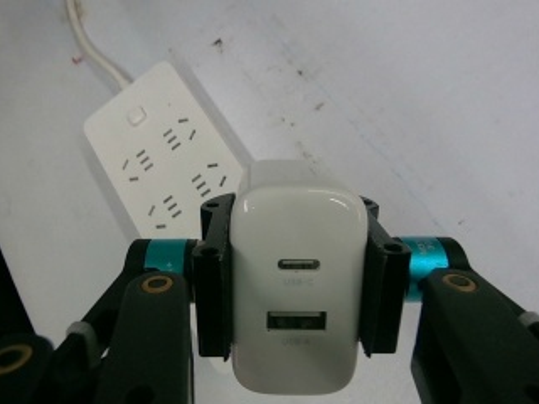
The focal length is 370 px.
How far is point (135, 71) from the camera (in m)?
0.314
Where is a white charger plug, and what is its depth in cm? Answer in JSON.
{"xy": [298, 217], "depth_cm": 8.1}
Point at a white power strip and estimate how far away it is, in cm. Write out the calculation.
Location: (172, 165)
Endpoints: (119, 193), (215, 124)
Span in pixels = sqrt((215 - 119)**2 + (193 - 124)**2) = 118 px
Physical span ~ 8.5 cm
Distance from the camera = focal length * physical span / span in pixels = 370 * 8.5 / 118 = 26.7 cm
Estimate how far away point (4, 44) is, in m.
0.357
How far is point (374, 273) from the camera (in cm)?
8.1
